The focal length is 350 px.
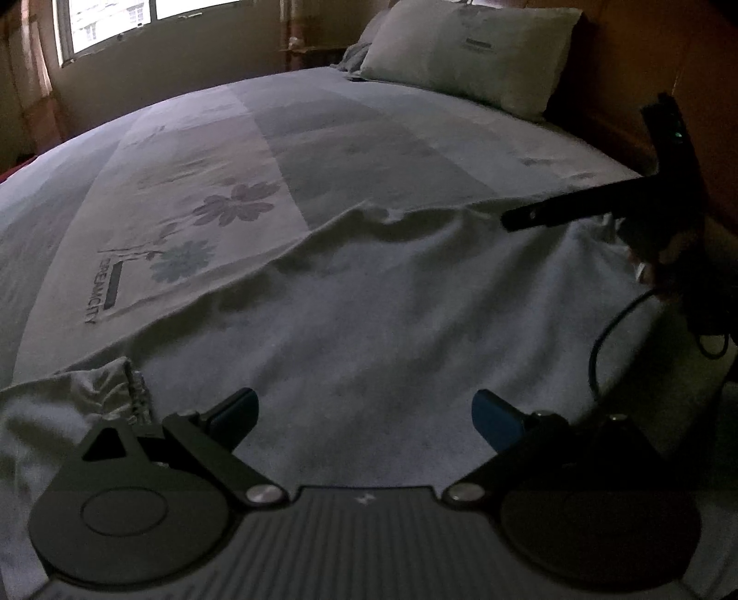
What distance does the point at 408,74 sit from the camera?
0.822 meters

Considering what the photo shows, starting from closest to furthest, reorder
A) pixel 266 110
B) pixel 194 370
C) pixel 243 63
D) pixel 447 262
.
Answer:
1. pixel 194 370
2. pixel 447 262
3. pixel 266 110
4. pixel 243 63

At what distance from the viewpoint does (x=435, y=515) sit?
55 mm

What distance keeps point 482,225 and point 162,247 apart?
0.339m

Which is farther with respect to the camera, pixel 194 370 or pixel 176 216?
pixel 176 216

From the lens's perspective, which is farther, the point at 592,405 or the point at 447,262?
the point at 447,262

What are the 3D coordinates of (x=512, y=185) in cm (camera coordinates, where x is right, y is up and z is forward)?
(20.2, 17.1, 41.9)

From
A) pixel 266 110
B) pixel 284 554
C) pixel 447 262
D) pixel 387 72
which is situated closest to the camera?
pixel 284 554

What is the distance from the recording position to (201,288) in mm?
280

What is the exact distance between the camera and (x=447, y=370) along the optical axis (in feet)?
0.721

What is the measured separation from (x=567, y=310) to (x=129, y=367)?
0.336 metres

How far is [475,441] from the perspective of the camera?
18.5 centimetres

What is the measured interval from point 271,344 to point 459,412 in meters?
0.134

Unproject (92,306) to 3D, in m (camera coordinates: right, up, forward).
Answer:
(-0.271, 0.004, 0.260)

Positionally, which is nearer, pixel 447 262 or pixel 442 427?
pixel 442 427

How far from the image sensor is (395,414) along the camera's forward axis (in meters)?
0.199

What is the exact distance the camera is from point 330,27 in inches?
68.14

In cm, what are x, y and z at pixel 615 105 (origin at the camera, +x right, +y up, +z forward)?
(59.5, 48.8, 54.1)

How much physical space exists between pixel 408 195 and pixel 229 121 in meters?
0.508

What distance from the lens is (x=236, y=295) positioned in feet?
0.859

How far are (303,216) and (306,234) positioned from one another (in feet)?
0.176

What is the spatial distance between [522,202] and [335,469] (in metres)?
0.338

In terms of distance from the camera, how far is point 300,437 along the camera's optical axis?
0.614ft
